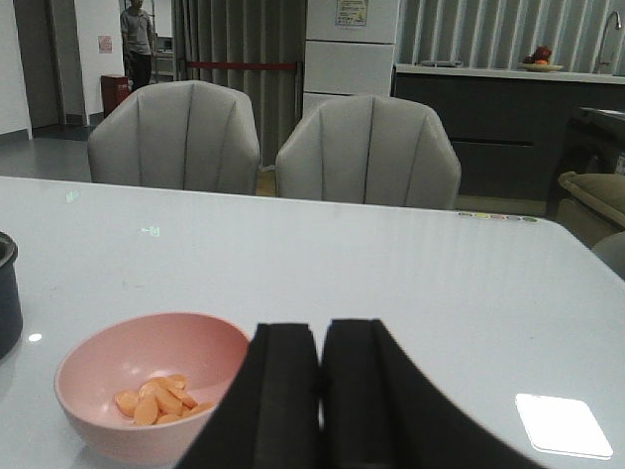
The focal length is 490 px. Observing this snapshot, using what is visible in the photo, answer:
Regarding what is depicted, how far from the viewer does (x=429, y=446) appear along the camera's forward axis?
72mm

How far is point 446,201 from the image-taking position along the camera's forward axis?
4.001 feet

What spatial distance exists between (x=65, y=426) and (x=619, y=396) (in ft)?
1.497

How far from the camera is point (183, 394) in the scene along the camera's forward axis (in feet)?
1.259

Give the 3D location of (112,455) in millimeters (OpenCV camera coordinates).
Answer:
(-125, 138, 310)

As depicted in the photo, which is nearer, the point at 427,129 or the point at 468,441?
the point at 468,441

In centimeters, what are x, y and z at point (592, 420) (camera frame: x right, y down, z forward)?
(22.7, 15.1, 40.4)

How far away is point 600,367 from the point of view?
0.475 m

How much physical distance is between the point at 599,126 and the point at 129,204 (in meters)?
1.761

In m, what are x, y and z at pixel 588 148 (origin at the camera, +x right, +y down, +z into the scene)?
(1.062, -0.332, 1.895)

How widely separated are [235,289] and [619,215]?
1170mm

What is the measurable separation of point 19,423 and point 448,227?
65.4 cm

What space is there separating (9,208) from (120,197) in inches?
6.76

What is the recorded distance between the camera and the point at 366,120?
4.421ft

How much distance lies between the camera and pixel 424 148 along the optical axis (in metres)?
1.271

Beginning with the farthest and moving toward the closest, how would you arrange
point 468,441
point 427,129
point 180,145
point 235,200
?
point 180,145, point 427,129, point 235,200, point 468,441

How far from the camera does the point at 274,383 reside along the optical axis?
0.092 meters

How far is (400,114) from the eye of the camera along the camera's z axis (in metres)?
1.318

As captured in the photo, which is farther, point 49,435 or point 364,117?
point 364,117

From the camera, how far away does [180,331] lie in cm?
41.8

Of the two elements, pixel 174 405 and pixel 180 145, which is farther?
pixel 180 145

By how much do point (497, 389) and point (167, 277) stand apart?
0.387m

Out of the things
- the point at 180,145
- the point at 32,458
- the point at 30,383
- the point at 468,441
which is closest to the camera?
the point at 468,441
